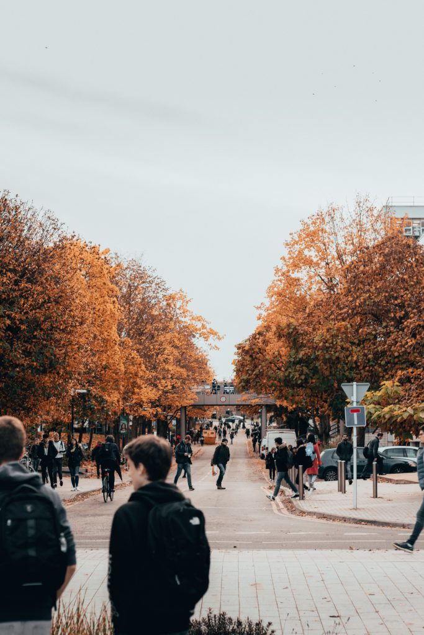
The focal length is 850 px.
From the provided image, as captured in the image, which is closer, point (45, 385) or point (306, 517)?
point (306, 517)

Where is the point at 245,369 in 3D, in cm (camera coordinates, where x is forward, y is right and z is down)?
(4006, 158, 244)

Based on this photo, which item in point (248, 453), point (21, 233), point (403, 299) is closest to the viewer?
point (21, 233)

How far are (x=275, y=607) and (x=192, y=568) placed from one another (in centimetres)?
461

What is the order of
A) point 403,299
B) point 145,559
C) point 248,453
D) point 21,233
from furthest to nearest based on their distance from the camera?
point 248,453 → point 403,299 → point 21,233 → point 145,559

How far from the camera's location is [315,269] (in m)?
41.6

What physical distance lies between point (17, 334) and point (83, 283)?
6190 millimetres

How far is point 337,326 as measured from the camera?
32.3m

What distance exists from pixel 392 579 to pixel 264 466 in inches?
1703

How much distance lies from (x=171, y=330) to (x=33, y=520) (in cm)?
4822

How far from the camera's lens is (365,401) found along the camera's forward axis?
25.4 m

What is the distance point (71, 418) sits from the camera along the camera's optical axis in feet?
130

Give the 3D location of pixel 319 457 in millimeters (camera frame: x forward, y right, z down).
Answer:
(26125, 3293, 4293)

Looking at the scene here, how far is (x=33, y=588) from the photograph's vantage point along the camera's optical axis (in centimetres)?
372

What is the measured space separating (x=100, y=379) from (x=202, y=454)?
38281 mm

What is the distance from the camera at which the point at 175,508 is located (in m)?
3.71

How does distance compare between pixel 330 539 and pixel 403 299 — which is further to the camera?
pixel 403 299

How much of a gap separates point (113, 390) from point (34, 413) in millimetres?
10152

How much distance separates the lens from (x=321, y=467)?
111ft

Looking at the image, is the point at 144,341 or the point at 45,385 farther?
the point at 144,341

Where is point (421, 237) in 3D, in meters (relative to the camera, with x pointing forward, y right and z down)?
(71.94, 17.72, -6.74)

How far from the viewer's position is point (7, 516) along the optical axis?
367 cm

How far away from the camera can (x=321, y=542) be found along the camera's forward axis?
46.5ft
